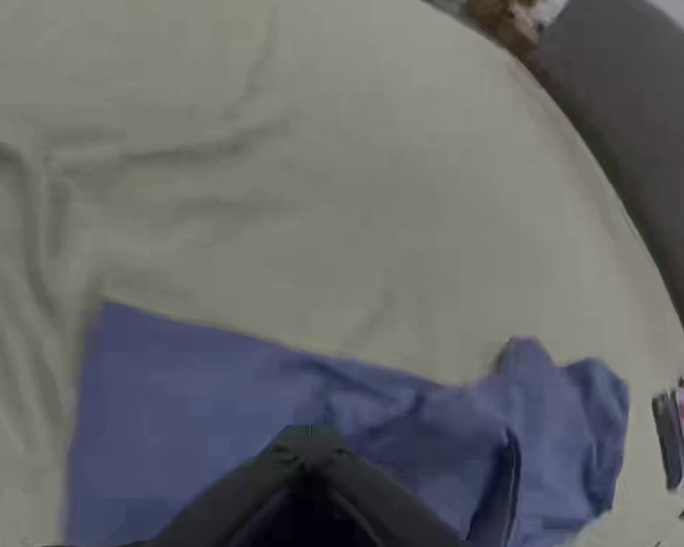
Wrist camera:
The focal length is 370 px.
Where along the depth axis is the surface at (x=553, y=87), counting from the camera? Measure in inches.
40.7 in
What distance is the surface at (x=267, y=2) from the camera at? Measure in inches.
18.1 in
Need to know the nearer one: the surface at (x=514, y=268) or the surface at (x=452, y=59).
the surface at (x=514, y=268)
